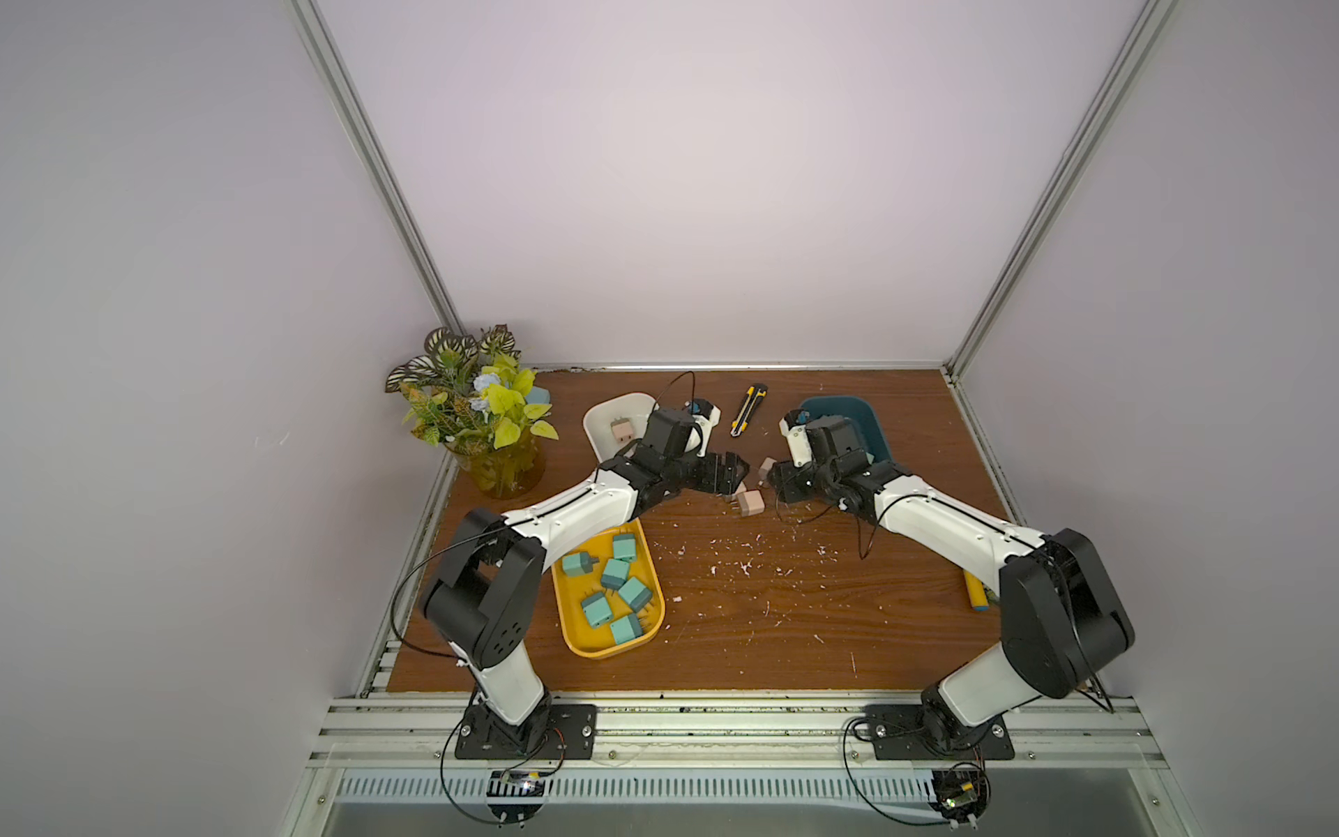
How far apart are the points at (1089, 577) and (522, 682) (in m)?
0.611
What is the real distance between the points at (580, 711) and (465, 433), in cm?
49.1
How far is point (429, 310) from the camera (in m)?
1.089
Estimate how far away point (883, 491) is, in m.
0.619
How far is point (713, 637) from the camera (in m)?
0.841
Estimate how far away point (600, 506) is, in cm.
58.8
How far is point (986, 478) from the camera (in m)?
1.055
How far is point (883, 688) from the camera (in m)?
0.789
